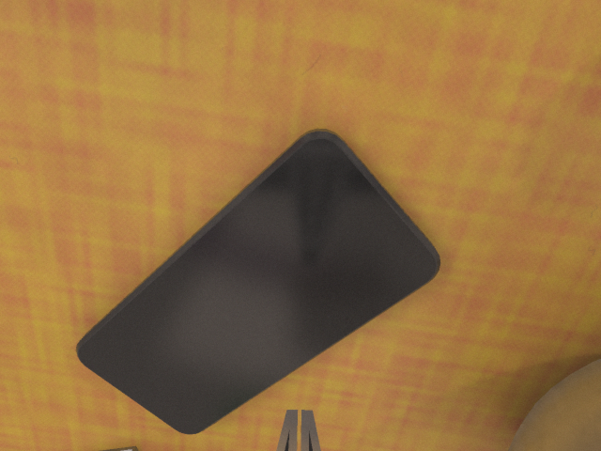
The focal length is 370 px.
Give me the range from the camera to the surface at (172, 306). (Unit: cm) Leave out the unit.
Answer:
13.8
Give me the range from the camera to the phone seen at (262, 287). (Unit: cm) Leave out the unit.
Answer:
13.2
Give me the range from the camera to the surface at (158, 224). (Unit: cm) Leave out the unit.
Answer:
13.3
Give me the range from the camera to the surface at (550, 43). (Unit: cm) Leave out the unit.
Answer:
10.4
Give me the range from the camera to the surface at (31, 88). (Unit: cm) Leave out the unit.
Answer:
11.6
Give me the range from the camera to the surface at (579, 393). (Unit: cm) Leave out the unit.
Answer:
11.8
